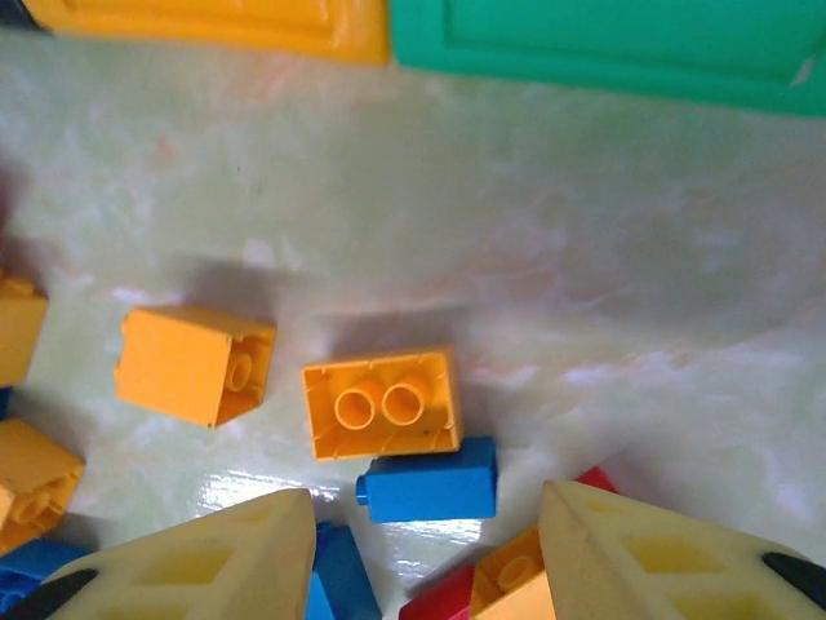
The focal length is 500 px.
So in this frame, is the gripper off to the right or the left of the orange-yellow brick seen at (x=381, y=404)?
right
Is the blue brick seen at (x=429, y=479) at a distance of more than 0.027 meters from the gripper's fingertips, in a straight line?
yes
